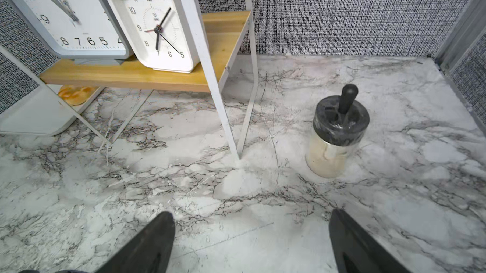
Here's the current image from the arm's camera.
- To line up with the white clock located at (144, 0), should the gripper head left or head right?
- left
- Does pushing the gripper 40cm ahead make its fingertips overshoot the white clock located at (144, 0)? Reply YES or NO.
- YES
